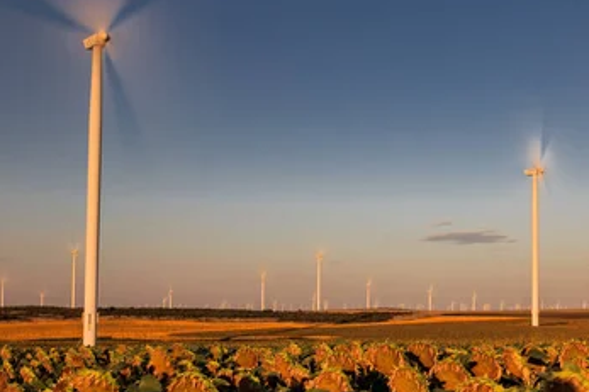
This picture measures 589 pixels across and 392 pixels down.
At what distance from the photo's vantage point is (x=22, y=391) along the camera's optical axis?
15.2 ft

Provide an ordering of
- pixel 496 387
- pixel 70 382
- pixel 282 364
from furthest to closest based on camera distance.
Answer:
1. pixel 282 364
2. pixel 70 382
3. pixel 496 387

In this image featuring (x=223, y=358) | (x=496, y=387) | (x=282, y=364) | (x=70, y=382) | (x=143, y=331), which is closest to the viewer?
(x=496, y=387)

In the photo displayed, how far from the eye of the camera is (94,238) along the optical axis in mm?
26471

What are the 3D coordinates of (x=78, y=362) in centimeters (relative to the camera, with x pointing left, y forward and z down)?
(165, 647, 127)

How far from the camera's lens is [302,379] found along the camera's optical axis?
5020 millimetres

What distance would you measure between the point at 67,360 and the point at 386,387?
2983mm

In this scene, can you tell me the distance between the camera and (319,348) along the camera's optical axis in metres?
6.55

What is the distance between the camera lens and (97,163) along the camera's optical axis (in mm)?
26580

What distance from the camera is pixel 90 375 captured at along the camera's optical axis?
13.0 feet

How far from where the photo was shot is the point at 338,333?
58.2 metres

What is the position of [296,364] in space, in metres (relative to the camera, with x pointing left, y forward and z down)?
(-0.01, 5.38, 1.07)

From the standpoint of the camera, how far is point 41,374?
6.18m

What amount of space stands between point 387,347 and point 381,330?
2312 inches

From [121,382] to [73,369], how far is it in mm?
1156

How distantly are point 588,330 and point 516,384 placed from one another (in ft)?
200

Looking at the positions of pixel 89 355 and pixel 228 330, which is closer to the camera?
pixel 89 355

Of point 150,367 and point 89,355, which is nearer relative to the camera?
point 150,367

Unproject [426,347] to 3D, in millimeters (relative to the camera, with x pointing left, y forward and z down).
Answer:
(-881, 5606, 1003)

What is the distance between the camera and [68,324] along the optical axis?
77141 mm

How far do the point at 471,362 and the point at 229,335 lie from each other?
52.6 meters

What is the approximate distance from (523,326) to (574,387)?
6660cm
